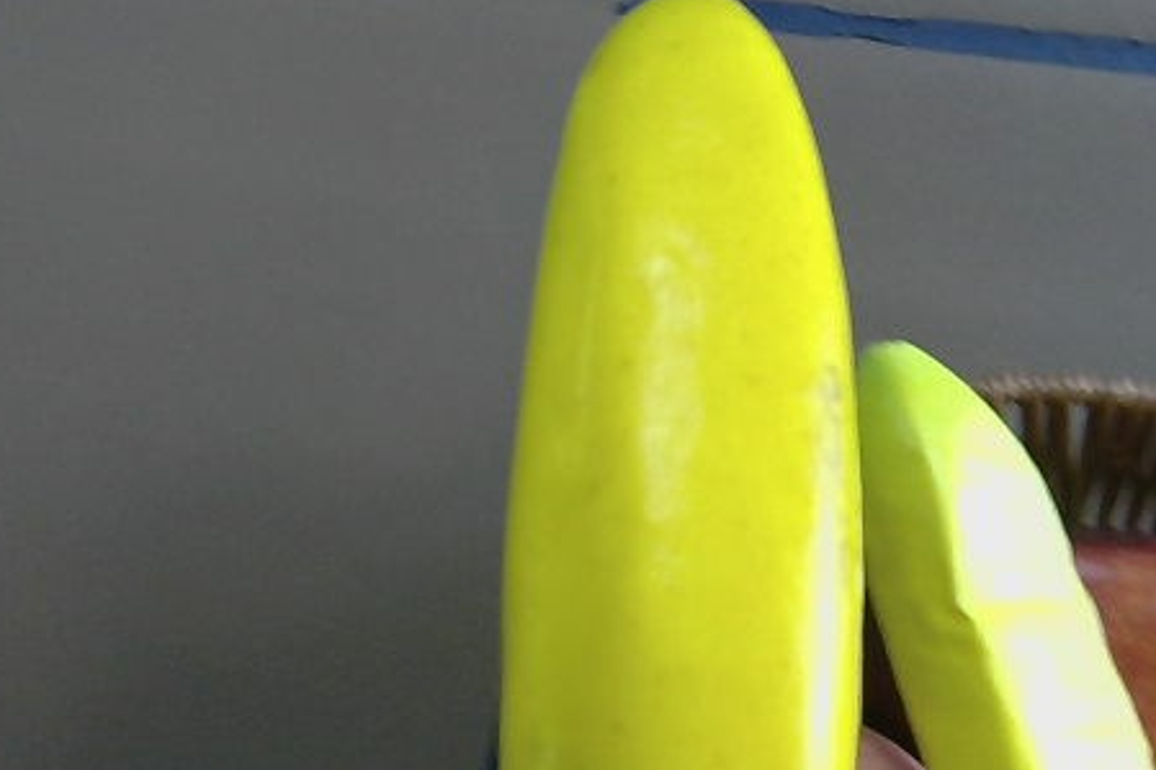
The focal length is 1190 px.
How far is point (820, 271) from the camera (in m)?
0.137
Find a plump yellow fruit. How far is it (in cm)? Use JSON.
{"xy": [680, 691], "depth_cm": 11.4}
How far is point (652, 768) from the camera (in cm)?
11.3
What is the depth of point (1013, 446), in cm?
23.6
